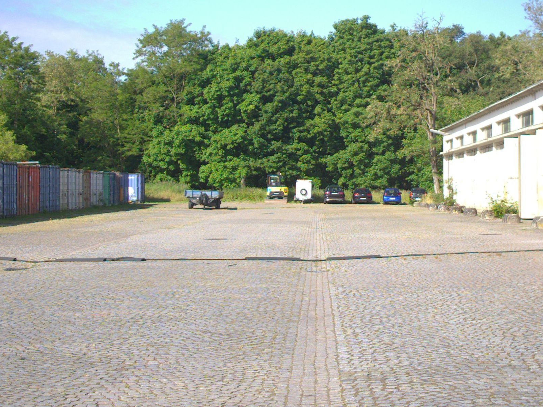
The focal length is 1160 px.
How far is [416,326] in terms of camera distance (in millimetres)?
13078

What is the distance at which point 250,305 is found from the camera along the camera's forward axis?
618 inches

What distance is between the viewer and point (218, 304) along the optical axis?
15.7 meters

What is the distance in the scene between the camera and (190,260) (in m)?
25.3

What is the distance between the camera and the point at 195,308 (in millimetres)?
15110

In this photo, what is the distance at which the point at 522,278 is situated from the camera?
63.2ft

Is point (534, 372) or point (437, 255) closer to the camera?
point (534, 372)

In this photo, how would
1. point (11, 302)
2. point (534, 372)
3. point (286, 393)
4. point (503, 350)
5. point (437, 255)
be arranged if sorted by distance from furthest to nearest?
point (437, 255)
point (11, 302)
point (503, 350)
point (534, 372)
point (286, 393)

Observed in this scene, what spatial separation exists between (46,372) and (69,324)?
11.5 feet

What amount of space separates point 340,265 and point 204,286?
21.1 ft

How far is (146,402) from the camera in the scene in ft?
27.4

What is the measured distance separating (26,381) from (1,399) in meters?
0.78

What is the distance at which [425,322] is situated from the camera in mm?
13517

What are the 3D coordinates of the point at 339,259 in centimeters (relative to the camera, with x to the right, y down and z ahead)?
(155, 127, 2637)

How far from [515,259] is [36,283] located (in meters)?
9.99

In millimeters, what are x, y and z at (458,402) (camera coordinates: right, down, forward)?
(1347, 1424, 8374)

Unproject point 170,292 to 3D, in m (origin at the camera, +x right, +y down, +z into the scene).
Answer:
(-1.49, 1.31, 17.23)

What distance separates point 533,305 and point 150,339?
5584 millimetres

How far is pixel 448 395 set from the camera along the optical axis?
873 centimetres

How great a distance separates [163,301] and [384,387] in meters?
7.28

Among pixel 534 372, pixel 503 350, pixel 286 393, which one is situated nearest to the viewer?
pixel 286 393

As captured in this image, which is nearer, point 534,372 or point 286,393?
point 286,393

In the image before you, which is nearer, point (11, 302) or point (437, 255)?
point (11, 302)
